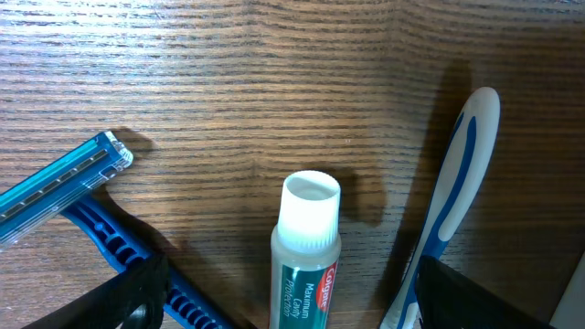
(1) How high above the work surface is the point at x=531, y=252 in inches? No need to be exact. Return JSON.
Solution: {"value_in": 0}
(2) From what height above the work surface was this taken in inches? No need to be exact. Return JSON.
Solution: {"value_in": 3}
